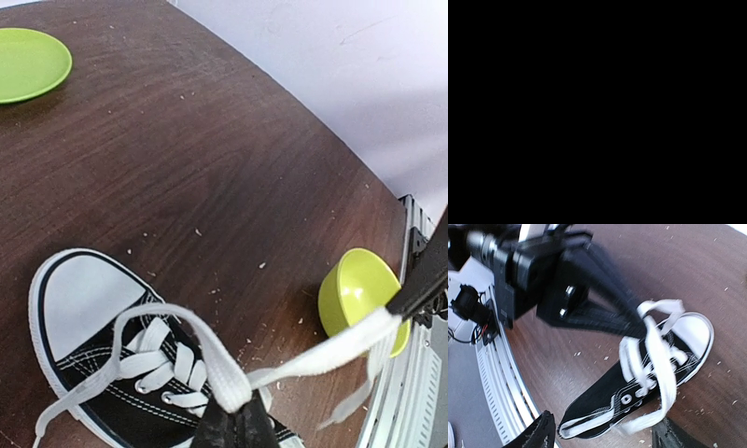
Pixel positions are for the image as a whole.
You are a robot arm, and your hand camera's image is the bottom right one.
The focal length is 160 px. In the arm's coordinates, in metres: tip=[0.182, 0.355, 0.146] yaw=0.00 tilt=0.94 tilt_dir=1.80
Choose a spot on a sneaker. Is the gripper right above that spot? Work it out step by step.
Sneaker: at (602, 399)
Spot straight below the gripper: (625, 415)
Offset right in the picture ≈ -0.030 m
Offset up in the picture ≈ 0.022 m
Picture right, in the arm's axes = (cos(yaw), sin(yaw)) = (cos(0.00), sin(0.00)) = (1.000, 0.000)
Picture up, in the arm's axes = (-sin(yaw), cos(yaw)) = (0.000, 1.000)
Move = offset right × picture right + offset up × picture up = -0.030 × (1.000, 0.000) + 0.022 × (0.000, 1.000) = (-0.030, 0.022) m
Goal = tip + move = (0.182, 0.355) + (-0.030, 0.022) = (0.152, 0.377) m
Length of the move = √((-0.030)² + 0.022²) = 0.037 m
Lined up (within 0.02 m)? 0.037 ≥ 0.02, so no
